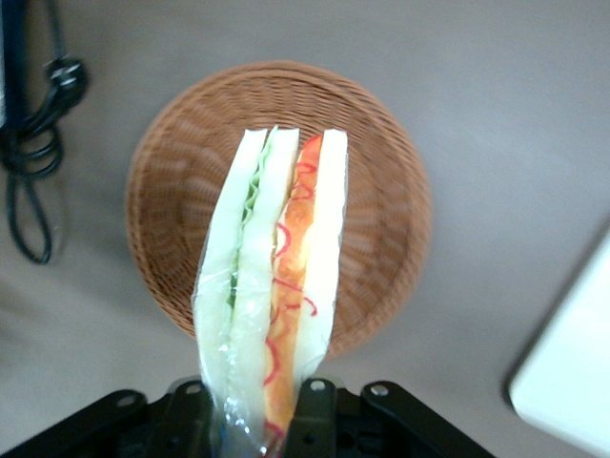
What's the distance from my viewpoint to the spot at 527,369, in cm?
42.3 cm
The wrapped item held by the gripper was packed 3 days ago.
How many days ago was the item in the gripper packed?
3 days ago.
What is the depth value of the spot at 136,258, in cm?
36.9 cm
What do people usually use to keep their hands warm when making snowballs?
Gloves or mittens.
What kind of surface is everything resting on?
Everything is on a plain, smooth grey surface.
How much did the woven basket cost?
I can't tell from the photo.
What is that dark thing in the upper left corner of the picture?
It's a black cable, partly coiled up.
